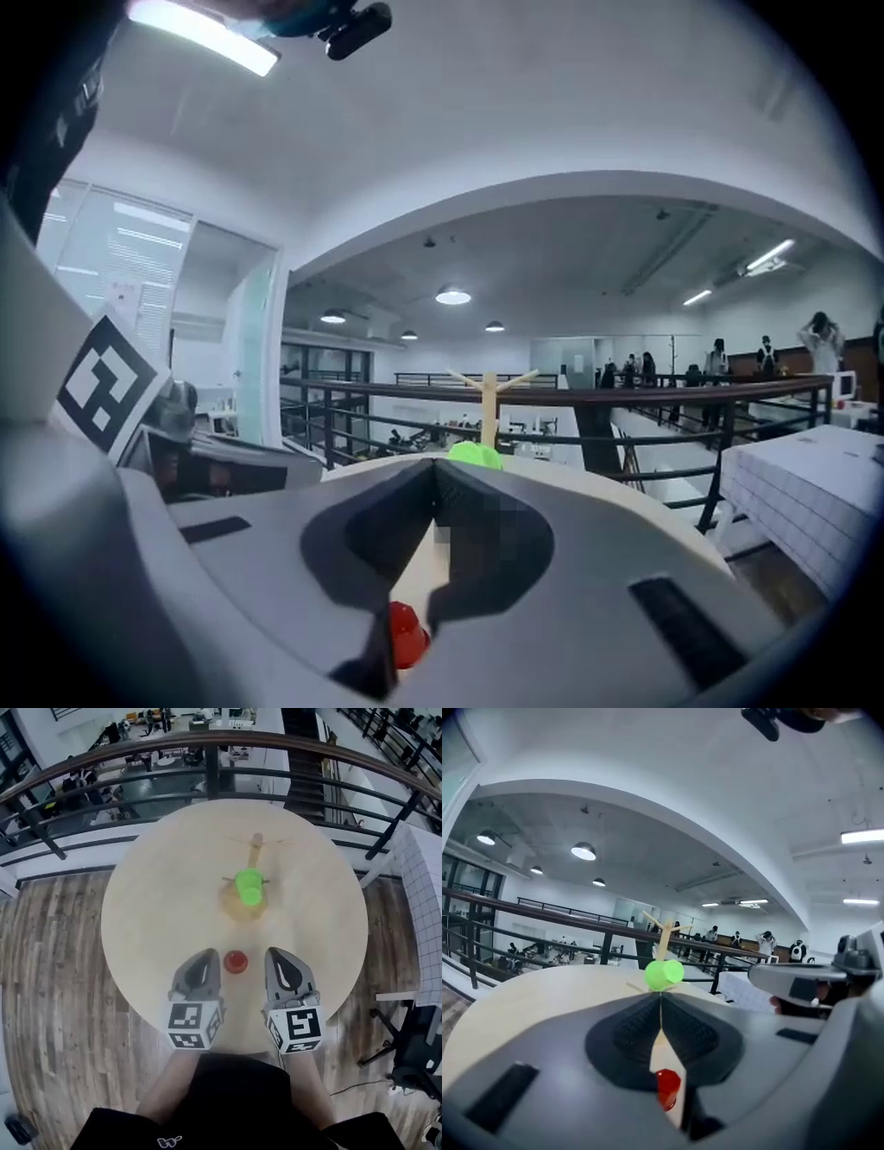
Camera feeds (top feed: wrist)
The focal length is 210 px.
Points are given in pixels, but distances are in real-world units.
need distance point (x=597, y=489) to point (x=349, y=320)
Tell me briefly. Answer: I'd say 5.04 metres.
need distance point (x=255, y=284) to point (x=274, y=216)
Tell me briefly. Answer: I'd say 0.78 metres.
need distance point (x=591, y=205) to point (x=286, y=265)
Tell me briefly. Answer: I'd say 4.04 metres.
